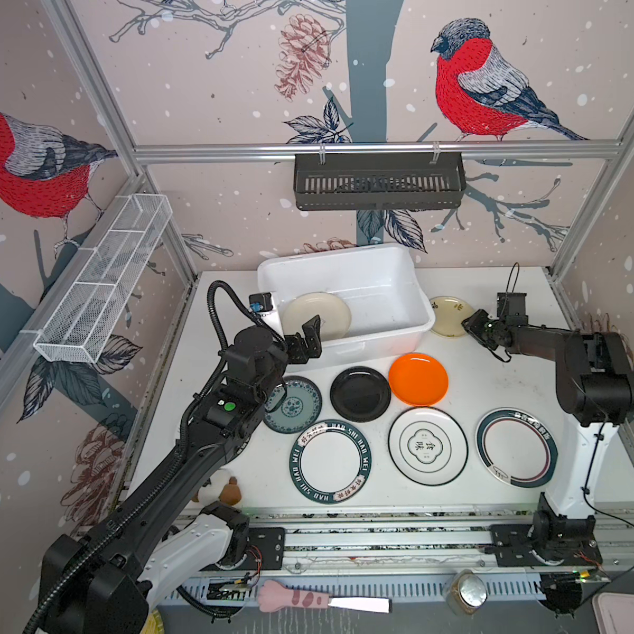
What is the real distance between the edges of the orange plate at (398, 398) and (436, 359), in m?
0.15
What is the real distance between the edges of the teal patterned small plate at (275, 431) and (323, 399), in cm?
13.4
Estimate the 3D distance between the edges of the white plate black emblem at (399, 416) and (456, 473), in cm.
16.8
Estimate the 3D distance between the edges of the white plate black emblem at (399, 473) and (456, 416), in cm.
18.6
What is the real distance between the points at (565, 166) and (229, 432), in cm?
103.9
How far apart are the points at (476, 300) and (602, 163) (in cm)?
48.3
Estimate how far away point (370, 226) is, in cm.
118.5
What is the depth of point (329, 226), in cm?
117.2
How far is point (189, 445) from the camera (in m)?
0.50
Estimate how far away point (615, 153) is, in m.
0.96
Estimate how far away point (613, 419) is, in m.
0.57
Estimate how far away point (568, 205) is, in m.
1.11
